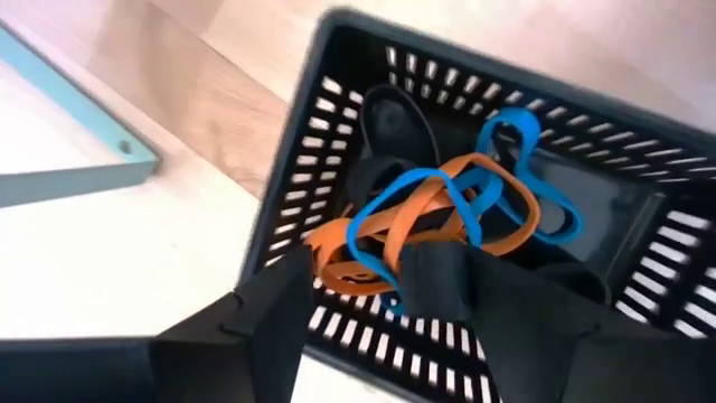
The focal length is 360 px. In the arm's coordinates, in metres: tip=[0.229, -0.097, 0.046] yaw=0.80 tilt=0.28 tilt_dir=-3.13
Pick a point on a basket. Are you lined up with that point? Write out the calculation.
Basket: pixel (335, 146)
Where the gripper would land: (405, 217)
Offset right in the picture ≈ -0.029 m
Offset up in the picture ≈ 0.034 m
Picture right, in the arm's axes = (cos(yaw), sin(yaw)) = (cos(0.80), sin(0.80)) = (0.697, 0.717)
Picture up, in the arm's axes = (-sin(yaw), cos(yaw)) = (-0.717, 0.697)
Move = offset right * picture right + offset up * picture up = -0.029 * (0.697, 0.717) + 0.034 * (-0.717, 0.697) = (-0.045, 0.003) m
New position = tip + move = (0.229, -0.097) + (-0.045, 0.003) = (0.184, -0.094) m
Distance to move = sqrt((-0.045)^2 + 0.003^2) = 0.045 m
Lined up (within 0.02 m)? 0.045 >= 0.02, so no
